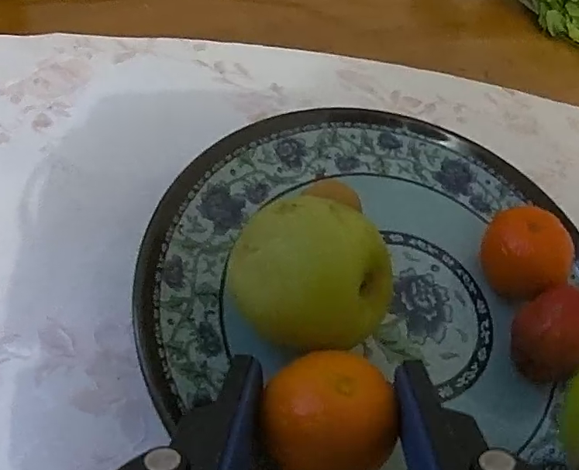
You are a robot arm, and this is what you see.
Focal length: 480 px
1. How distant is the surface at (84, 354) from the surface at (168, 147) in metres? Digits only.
0.095
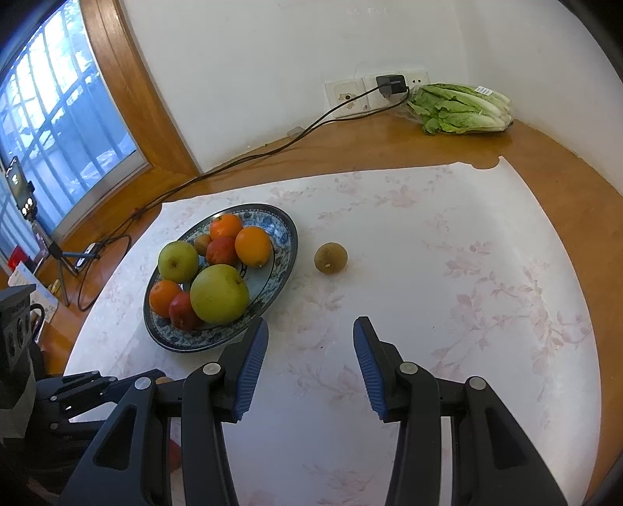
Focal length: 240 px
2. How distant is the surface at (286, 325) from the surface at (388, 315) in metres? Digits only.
0.072
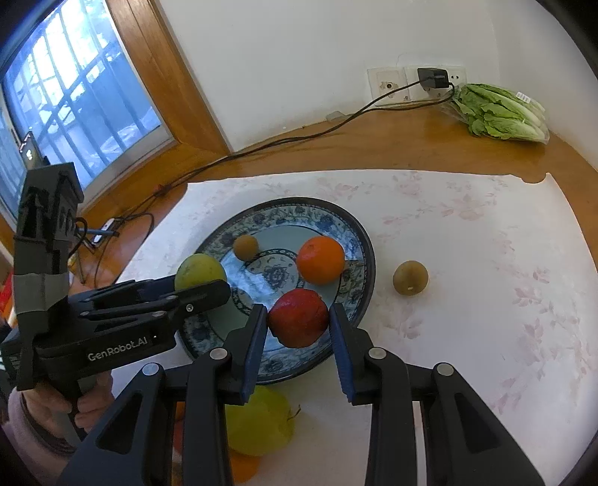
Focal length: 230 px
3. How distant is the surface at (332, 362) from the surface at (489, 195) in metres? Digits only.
0.222
